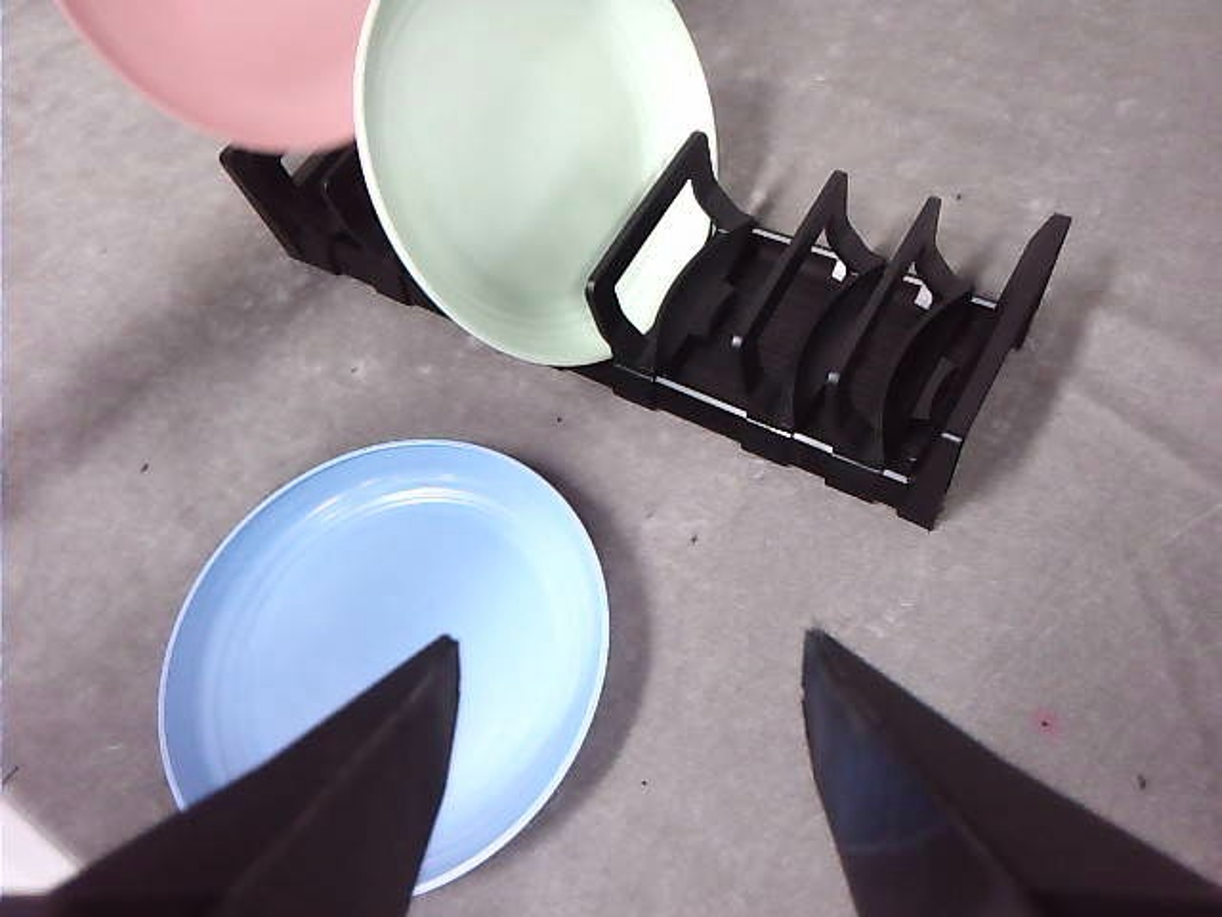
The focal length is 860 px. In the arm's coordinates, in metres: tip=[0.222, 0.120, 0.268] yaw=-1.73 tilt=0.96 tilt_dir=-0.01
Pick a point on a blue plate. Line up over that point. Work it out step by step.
Blue plate: at (384, 640)
Going straight down, the gripper lands at: (758, 883)
Offset right in the image ~ -0.159 m
Offset up in the image ~ 0.099 m
Image right, in the arm's axes = (cos(yaw), sin(yaw)) = (cos(-1.73), sin(-1.73)) = (-0.159, -0.987)
Image up, in the arm's axes = (-sin(yaw), cos(yaw)) = (0.987, -0.159)
Move = offset right * image right + offset up * image up = -0.159 * (-0.159, -0.987) + 0.099 * (0.987, -0.159) = (0.123, 0.141) m
Goal = tip + move = (0.222, 0.120) + (0.123, 0.141) = (0.345, 0.261) m
Length of the move = sqrt(0.123**2 + 0.141**2) = 0.187 m
Lined up already (within 0.02 m)? 0.187 >= 0.02, so no
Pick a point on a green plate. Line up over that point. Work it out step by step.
Green plate: at (526, 161)
Going straight down, the gripper lands at: (758, 883)
Offset right in the image ~ -0.077 m
Offset up in the image ~ 0.293 m
Image right, in the arm's axes = (cos(yaw), sin(yaw)) = (cos(-1.73), sin(-1.73)) = (-0.159, -0.987)
Image up, in the arm's axes = (-sin(yaw), cos(yaw)) = (0.987, -0.159)
Move = offset right * image right + offset up * image up = -0.077 * (-0.159, -0.987) + 0.293 * (0.987, -0.159) = (0.301, 0.029) m
Goal = tip + move = (0.222, 0.120) + (0.301, 0.029) = (0.523, 0.149) m
Length of the move = sqrt(0.301**2 + 0.029**2) = 0.302 m
Lined up already (within 0.02 m)? 0.302 >= 0.02, so no
